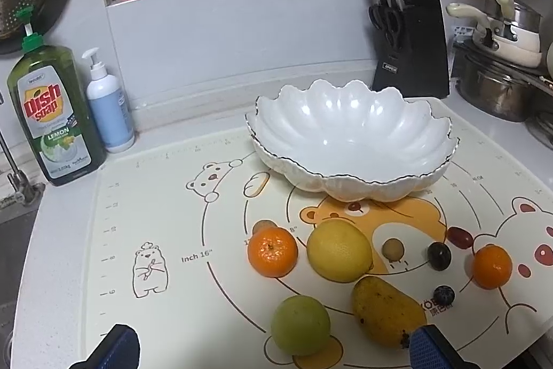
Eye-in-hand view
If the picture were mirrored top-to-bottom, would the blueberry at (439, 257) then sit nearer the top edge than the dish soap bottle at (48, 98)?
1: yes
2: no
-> 1
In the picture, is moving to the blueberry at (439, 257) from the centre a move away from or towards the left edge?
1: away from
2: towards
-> 1
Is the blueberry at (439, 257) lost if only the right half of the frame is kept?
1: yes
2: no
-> 2
